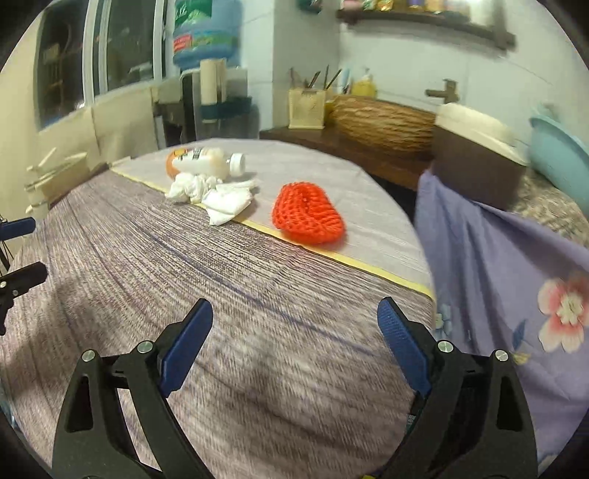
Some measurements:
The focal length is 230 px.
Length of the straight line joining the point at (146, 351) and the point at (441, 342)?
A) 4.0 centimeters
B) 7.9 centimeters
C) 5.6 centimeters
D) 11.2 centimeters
D)
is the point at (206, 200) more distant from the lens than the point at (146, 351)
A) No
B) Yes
B)
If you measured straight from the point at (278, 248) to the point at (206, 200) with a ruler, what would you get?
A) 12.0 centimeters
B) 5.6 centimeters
A)
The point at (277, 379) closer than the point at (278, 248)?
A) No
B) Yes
B)
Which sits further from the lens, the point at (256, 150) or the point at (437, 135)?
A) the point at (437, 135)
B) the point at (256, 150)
B)
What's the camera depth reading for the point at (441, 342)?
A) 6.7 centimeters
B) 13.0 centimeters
A)
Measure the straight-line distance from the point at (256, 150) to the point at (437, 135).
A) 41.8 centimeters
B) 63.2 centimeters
A)
